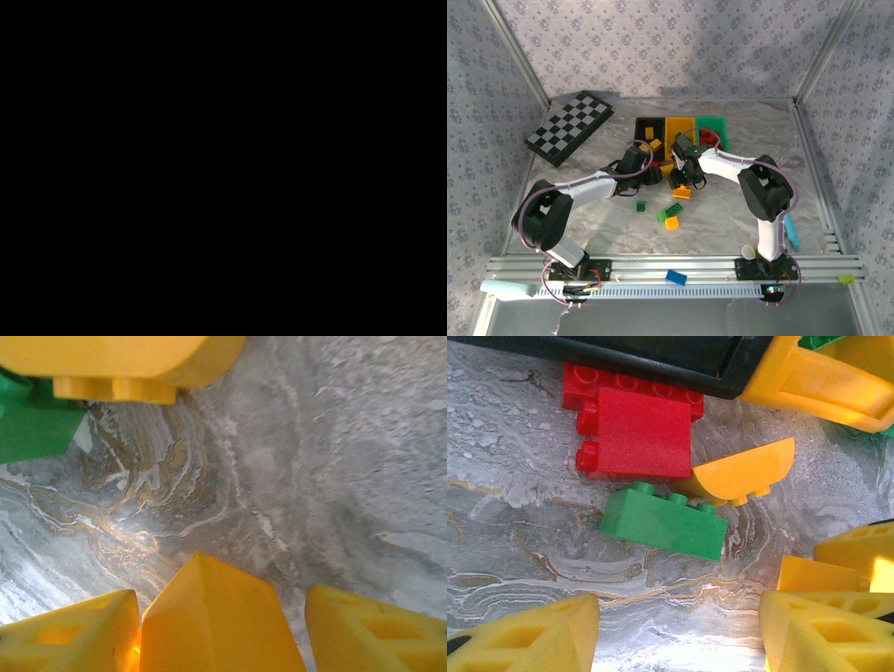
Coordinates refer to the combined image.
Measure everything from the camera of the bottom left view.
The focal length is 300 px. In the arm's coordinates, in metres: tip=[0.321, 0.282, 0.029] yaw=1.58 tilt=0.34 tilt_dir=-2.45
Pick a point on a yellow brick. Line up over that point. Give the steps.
Yellow brick: pixel (209, 630)
Spot straight below the gripper: (222, 602)
Gap right in the picture ≈ 0.002 m
Gap up in the picture ≈ 0.009 m, ignoring height (the point only appears below the landing spot because of the viewpoint)
Picture right, in the arm's axes = (cos(yaw), sin(yaw)) = (cos(1.58), sin(1.58)) = (-0.009, 1.000)
Picture up, in the arm's axes = (-sin(yaw), cos(yaw)) = (-1.000, -0.009)
Move = gap right × picture right + gap up × picture up = 0.002 × (-0.009, 1.000) + 0.009 × (-1.000, -0.009) = (-0.009, 0.002) m
New position = tip + move = (0.321, 0.282) + (-0.009, 0.002) = (0.312, 0.284) m
Distance to move = √((-0.009)² + 0.002²) = 0.009 m
Lined up to begin with (within 0.02 m)? 0.009 < 0.02, so yes
